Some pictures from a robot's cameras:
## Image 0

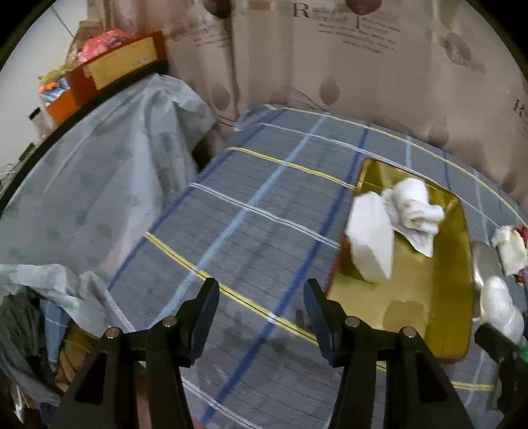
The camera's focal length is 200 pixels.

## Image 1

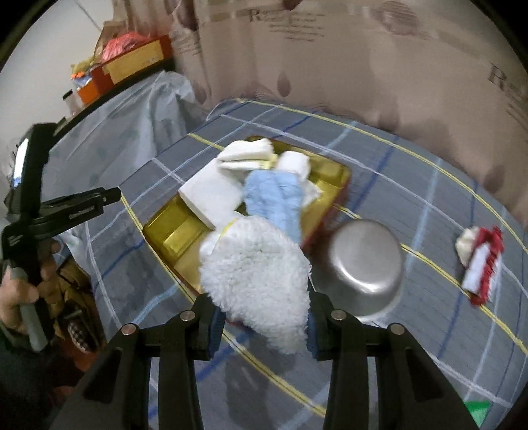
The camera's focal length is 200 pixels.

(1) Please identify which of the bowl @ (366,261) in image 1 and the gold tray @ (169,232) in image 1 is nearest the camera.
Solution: bowl
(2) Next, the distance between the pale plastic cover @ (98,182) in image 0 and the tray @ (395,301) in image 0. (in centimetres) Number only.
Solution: 74.1
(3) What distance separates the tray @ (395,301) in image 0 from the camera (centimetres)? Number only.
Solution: 17.7
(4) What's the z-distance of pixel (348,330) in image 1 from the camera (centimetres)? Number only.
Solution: 6.6
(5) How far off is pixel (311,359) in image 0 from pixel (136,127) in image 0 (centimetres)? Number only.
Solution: 71.0
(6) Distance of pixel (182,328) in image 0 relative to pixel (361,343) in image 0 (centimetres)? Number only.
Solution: 7.2
